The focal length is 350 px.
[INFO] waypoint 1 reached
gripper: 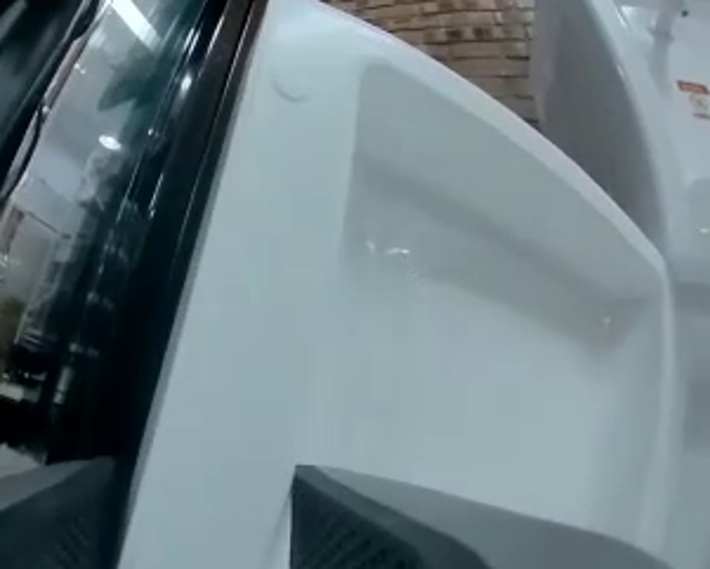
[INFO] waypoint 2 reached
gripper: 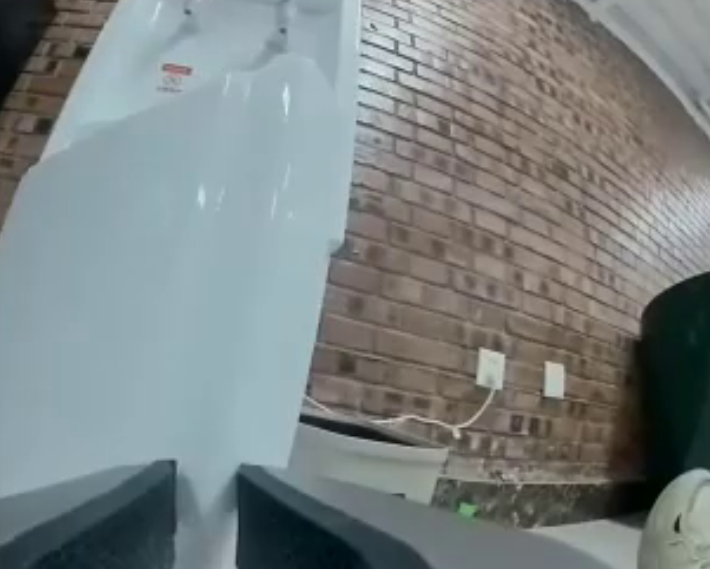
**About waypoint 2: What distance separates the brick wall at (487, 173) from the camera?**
103.0 centimeters.

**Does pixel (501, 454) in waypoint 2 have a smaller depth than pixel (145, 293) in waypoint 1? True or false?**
False.

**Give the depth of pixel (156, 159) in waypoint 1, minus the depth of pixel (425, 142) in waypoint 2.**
-67.4 centimeters.

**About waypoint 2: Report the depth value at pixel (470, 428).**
85.1 centimeters.

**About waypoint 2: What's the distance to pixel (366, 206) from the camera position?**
83.2 centimeters.

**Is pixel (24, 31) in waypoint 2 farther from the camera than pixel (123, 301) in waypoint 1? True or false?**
True.

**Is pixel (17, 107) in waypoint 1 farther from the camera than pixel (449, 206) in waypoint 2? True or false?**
False.

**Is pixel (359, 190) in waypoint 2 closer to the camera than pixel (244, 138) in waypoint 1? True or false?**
False.

